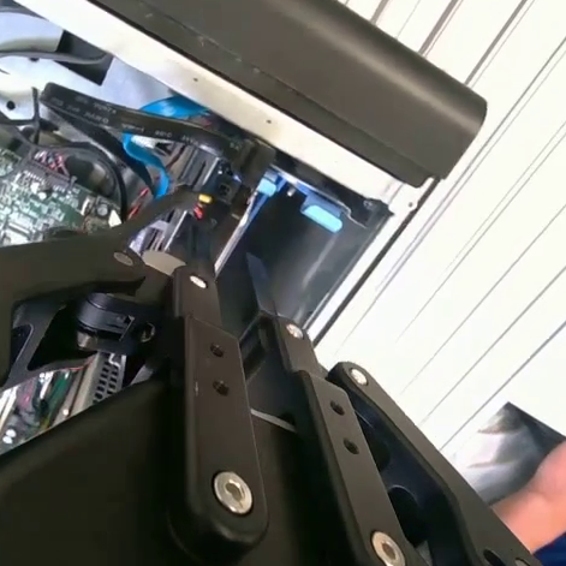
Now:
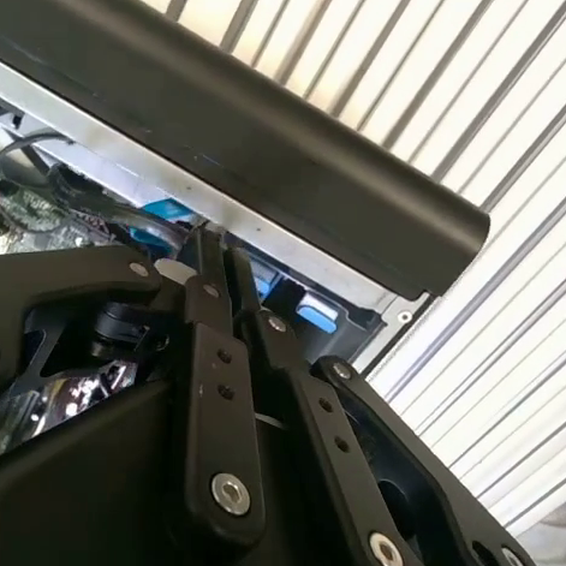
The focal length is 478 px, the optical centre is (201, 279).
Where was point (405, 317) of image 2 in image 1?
[411, 205]
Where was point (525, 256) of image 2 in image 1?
[472, 175]
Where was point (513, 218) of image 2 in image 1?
hidden
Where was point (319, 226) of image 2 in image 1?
[329, 114]
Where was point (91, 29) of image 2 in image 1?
out of view
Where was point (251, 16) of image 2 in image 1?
out of view
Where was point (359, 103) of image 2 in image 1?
hidden
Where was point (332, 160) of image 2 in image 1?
[342, 43]
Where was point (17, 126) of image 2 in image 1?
out of view
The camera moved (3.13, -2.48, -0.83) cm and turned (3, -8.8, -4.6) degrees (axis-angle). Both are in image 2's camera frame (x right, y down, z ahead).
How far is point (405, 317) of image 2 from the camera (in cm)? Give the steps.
Match in image 1: (411, 205)
Lens distortion: small
Without the rotation = (411, 205) rotated by (-3, 8.8, 4.6) degrees = (509, 247)
Disparity in x = 509 - 405 = 104 px
Pixels from centre = 509 - 201 = 308 px
Depth = (focal length × move right - pixels from centre × move ahead) / disparity = (478 × 3.13 - 308 × (-0.83)) / 104 = (1496.14 - (-255.64)) / 104 = 1751.78 / 104 = 16.8 cm
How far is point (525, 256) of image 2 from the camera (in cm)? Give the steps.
Match in image 1: (472, 175)
Lens distortion: small
Without the rotation = (472, 175) rotated by (-3, 8.8, 4.6) degrees = (583, 218)
Disparity in x = 583 - 525 = 58 px
Pixels from centre = 583 - 201 = 382 px
Depth = (focal length × move right - pixels from centre × move ahead) / disparity = (478 × 3.13 - 382 × (-0.83)) / 58 = (1496.14 - (-317.06)) / 58 = 1813.2 / 58 = 31.3 cm
